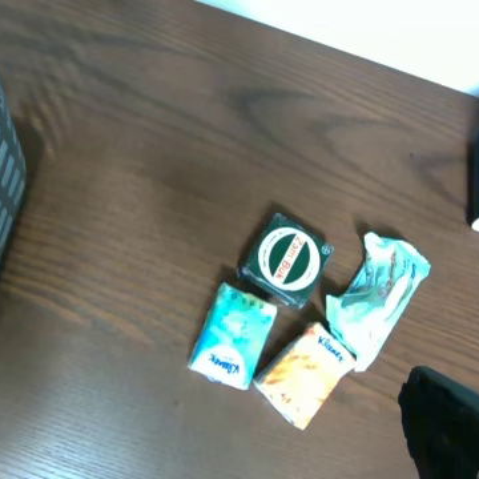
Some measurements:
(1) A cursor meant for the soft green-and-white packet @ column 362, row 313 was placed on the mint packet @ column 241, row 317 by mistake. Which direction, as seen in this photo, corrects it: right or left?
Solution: right
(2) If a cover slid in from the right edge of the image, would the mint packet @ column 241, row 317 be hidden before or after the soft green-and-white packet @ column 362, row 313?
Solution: after
